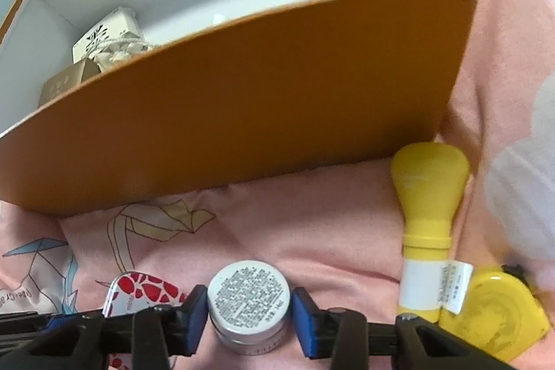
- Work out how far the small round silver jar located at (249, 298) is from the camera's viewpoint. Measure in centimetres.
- approximately 13.1 cm
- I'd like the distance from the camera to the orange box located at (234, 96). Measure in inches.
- approximately 4.5 in
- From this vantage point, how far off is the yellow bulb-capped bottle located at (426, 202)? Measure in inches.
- approximately 4.9 in
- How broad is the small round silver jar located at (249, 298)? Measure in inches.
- approximately 1.3 in
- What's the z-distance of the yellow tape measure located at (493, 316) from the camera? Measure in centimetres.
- approximately 11.0 cm
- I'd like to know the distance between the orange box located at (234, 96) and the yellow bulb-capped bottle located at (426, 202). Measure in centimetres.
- approximately 8.9 cm
